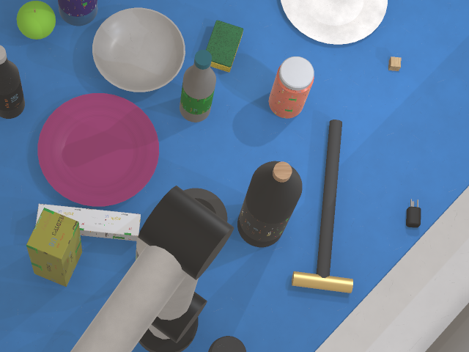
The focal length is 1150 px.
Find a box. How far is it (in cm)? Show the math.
Location: (100, 221)
Edge pixels: (86, 236), (89, 209)
Size in the image = √((89 - 86)² + (236 - 209)²) = 27 px
Actual size ≈ 5.1 cm
Distance from the camera = focal length · actual size / size in the image = 1150 · 5.1 / 27 = 217.2 cm
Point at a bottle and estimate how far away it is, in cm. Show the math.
Location: (198, 88)
Edge pixels: (182, 83), (214, 88)
Size in the image = √((214 - 182)² + (88 - 83)²) = 32 px
Actual size ≈ 5.8 cm
Distance from the camera = focal length · actual size / size in the image = 1150 · 5.8 / 32 = 208.4 cm
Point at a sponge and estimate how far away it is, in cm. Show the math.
Location: (224, 45)
Edge pixels: (209, 41), (236, 50)
Size in the image = √((236 - 209)² + (50 - 41)²) = 28 px
Actual size ≈ 5.6 cm
Distance from the camera = focal length · actual size / size in the image = 1150 · 5.6 / 28 = 230.0 cm
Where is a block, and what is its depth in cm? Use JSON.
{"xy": [394, 64], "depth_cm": 227.1}
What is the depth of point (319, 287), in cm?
211.2
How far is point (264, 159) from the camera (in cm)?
220.2
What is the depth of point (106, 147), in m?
2.175
